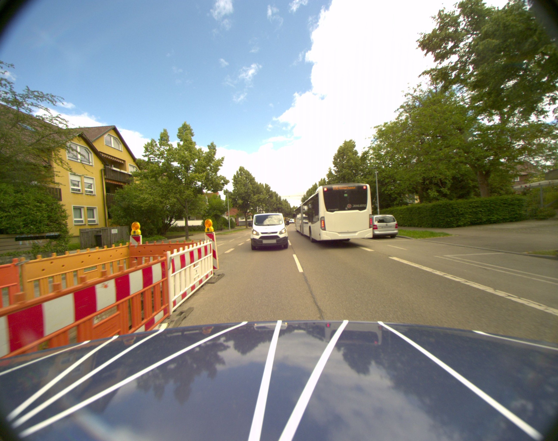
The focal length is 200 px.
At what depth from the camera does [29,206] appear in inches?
335

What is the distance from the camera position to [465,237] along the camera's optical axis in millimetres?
10933

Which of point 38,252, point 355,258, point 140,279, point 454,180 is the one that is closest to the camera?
point 140,279

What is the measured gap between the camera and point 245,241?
1583 cm

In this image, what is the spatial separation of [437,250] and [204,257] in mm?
9598

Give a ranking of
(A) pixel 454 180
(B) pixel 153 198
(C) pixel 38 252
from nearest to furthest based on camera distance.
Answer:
(C) pixel 38 252 → (B) pixel 153 198 → (A) pixel 454 180

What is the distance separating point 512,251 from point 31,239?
19.6m

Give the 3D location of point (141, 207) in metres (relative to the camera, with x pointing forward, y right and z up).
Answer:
(15.45, -10.96, 1.18)

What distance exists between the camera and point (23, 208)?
853cm

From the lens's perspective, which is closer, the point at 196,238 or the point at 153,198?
the point at 153,198

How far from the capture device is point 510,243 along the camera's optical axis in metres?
8.49

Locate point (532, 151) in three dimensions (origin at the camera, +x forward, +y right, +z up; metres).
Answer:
(13.79, 17.79, 5.03)

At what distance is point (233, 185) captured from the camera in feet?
134

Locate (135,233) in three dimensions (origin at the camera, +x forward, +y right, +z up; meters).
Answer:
(16.55, -12.20, -0.90)

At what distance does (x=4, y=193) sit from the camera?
306 inches

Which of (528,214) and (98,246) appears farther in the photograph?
(528,214)

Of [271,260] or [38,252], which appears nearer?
[271,260]

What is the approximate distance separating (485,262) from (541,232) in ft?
27.1

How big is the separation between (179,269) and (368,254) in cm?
753

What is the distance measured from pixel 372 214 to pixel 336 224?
1.61 metres

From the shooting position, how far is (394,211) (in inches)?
879

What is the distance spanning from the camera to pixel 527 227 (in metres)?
12.1

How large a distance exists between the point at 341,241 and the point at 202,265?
19.1ft
